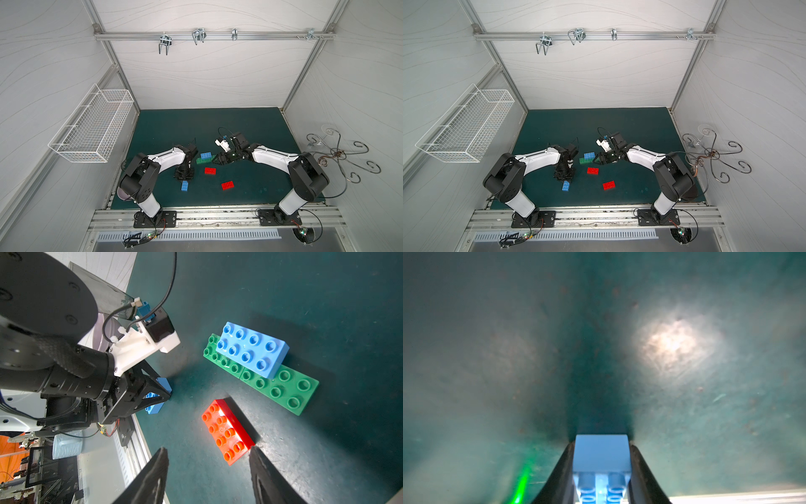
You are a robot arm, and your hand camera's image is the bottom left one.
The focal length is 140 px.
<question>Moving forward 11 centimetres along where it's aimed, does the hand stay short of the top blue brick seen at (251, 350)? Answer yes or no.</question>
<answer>no</answer>
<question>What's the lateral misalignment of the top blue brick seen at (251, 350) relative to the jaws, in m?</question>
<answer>0.041 metres to the right</answer>
